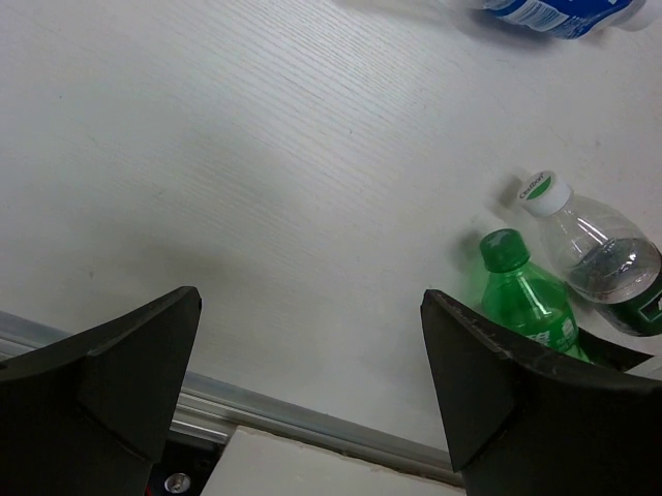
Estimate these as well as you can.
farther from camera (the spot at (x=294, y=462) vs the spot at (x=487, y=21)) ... the spot at (x=294, y=462)
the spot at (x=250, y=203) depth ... 27.7 cm
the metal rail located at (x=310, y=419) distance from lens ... 34.2 cm
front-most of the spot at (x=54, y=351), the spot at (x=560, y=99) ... the spot at (x=54, y=351)
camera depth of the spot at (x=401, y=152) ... 29.1 cm
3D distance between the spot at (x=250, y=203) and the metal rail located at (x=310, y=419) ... 19.0 cm
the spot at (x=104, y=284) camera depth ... 27.1 cm
